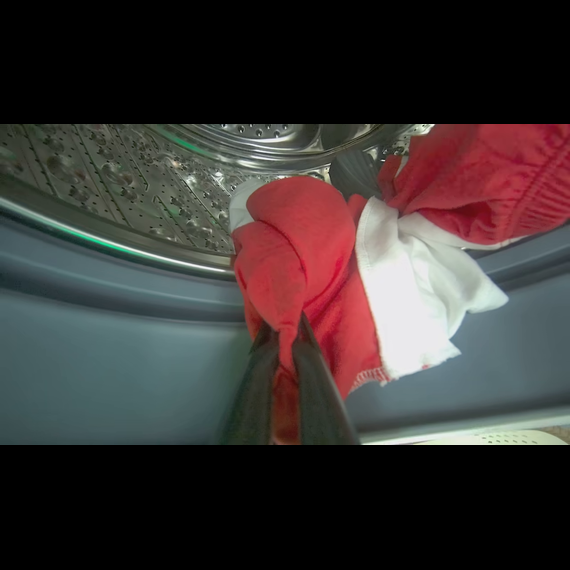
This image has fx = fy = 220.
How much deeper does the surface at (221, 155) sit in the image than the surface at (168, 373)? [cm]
19.5 centimetres
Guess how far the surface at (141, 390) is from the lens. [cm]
9.3 centimetres
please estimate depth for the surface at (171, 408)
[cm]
9.7 centimetres
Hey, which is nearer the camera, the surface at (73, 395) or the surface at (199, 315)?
The surface at (73, 395)
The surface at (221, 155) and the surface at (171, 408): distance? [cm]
30.8 centimetres
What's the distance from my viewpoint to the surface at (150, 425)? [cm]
9.1 centimetres
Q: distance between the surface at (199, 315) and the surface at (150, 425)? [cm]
5.3 centimetres
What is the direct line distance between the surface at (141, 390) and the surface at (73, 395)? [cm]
3.1 centimetres
